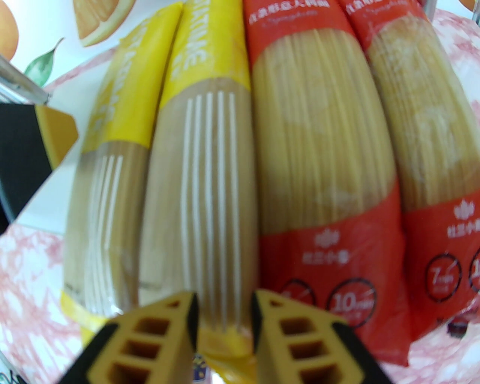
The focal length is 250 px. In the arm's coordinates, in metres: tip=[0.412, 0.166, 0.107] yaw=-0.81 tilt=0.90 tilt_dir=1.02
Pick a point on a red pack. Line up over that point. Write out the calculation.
Red pack: pixel (342, 267)
Going straight down, the gripper lands at: (230, 305)
Gap right in the picture ≈ 0.043 m
Gap up in the picture ≈ 0.012 m
Picture right, in the arm's axes = (cos(yaw), sin(yaw)) = (cos(-0.81), sin(-0.81)) = (0.689, -0.724)
Picture up, in the arm's axes = (-sin(yaw), cos(yaw)) = (0.724, 0.689)
Move = gap right × picture right + gap up × picture up = 0.043 × (0.689, -0.724) + 0.012 × (0.724, 0.689) = (0.038, -0.023) m
New position = tip + move = (0.412, 0.166) + (0.038, -0.023) = (0.450, 0.143) m
Distance to move = √(0.038² + (-0.023)²) = 0.044 m
Lined up already (within 0.02 m)? 0.044 ≥ 0.02, so no
